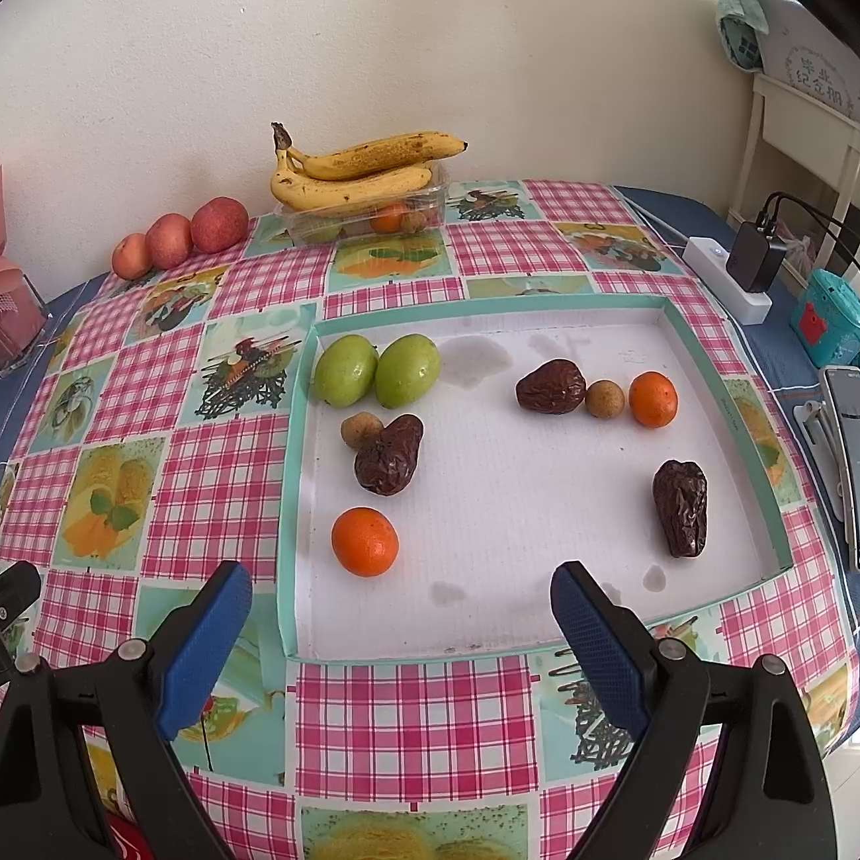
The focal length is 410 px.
**Scanning this photo from top to bottom, which of the orange @ <365, 542> or the large green fruit @ <409, 365> do you reach last?**
the orange

**Suppose the planner flips the frame vertically. Which side, left or right, holds the dark wrinkled fruit @ <681, 488>?**
right

**In an unmirrored copy of the camera image, which side of the large green fruit @ <409, 365> would the dark wrinkled fruit @ <681, 488> appear on: right or left?**
right

